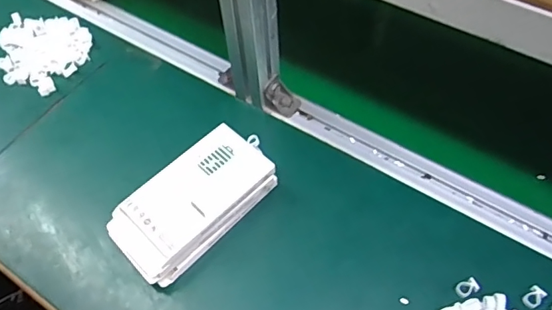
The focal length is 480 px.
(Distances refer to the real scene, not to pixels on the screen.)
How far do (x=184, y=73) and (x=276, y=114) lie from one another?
0.442 ft

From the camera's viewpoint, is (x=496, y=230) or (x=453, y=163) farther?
(x=453, y=163)

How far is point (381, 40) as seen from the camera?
515mm

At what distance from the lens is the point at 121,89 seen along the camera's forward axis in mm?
588

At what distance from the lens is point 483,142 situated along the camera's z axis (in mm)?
499

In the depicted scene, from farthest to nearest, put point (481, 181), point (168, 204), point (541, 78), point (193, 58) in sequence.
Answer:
point (193, 58), point (481, 181), point (168, 204), point (541, 78)

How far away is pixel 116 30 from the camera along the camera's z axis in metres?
0.65

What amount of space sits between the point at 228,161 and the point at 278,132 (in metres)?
0.10

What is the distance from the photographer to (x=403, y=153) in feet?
1.73

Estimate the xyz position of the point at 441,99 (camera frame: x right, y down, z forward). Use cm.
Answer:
(16.8, -5.6, 49.0)

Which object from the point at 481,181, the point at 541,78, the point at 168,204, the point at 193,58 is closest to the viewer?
the point at 541,78

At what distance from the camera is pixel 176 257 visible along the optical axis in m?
0.44

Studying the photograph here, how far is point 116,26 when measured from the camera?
65.2 centimetres

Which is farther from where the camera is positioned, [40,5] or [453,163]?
[40,5]

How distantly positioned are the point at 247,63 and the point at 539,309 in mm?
364

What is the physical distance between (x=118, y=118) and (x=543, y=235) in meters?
0.47

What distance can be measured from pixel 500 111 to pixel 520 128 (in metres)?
0.03

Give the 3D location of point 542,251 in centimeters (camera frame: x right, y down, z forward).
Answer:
(25.3, 9.1, 45.9)

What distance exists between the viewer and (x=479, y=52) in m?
0.40

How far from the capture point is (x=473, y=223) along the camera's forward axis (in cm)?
48.2

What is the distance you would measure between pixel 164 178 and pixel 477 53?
305mm

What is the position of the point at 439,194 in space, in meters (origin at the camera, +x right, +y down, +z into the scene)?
(0.170, 0.041, 0.500)

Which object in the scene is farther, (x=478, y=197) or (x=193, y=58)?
(x=193, y=58)
